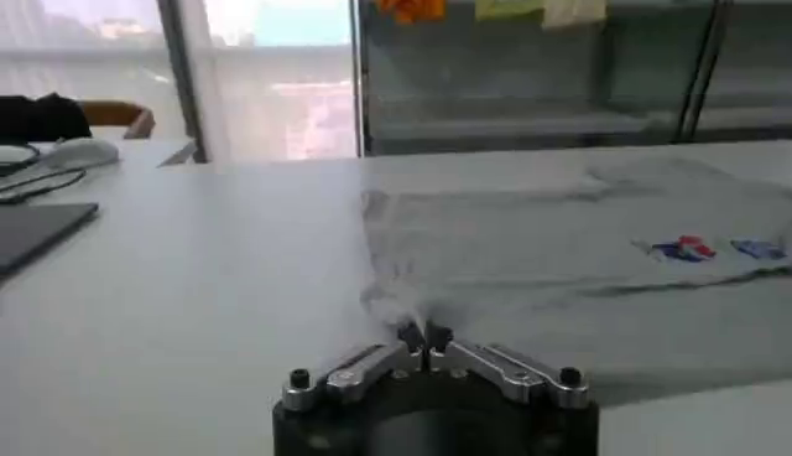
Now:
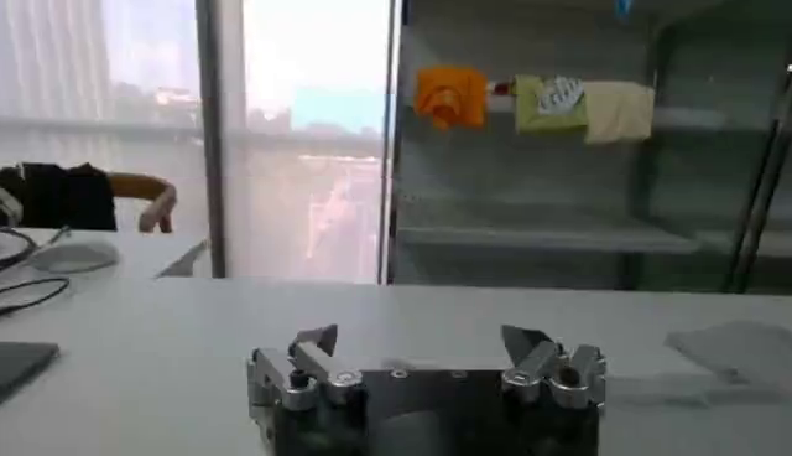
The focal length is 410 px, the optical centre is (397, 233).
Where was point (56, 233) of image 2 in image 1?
[54, 144]
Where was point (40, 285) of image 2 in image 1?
[59, 176]
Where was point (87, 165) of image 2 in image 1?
[54, 95]
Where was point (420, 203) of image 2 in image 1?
[391, 106]
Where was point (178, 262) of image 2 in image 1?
[174, 157]
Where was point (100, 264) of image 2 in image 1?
[106, 161]
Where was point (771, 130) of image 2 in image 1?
[714, 2]
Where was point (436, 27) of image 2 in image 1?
out of view
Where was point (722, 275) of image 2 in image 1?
hidden
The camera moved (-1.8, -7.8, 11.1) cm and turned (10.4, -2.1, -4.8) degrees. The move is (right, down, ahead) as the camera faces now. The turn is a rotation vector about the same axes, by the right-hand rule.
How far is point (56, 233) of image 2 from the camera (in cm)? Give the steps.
In image 1: (54, 144)
Lens distortion: small
With the camera's turn undone = (54, 144) rotated by (-10.4, 2.1, 4.8) degrees = (93, 195)
Shift in y = 195 - 233 = -38 px
Pixels from centre = 195 - 233 = -38 px
Depth = (focal length * move down - pixels from centre * move ahead) / shift = (410 * (-7.8) - (-38) * 11.1) / (-38) = (-3198 - (-421.8)) / (-38) = -2776.2 / (-38) = 73.1 cm
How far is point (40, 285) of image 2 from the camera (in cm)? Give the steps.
In image 1: (59, 176)
Lens distortion: small
With the camera's turn undone = (59, 176) rotated by (-10.4, 2.1, 4.8) degrees = (91, 225)
Shift in y = 225 - 285 = -60 px
Pixels from centre = 225 - 233 = -8 px
Depth = (focal length * move down - pixels from centre * move ahead) / shift = (410 * (-7.8) - (-8) * 11.1) / (-60) = (-3198 - (-88.8)) / (-60) = -3109.2 / (-60) = 51.8 cm
